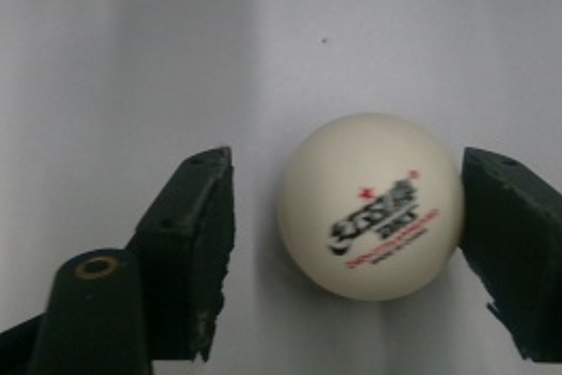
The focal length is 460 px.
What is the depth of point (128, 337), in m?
0.051
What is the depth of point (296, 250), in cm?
9.8
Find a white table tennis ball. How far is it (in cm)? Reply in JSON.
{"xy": [371, 201], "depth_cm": 9.2}
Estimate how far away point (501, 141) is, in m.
0.123
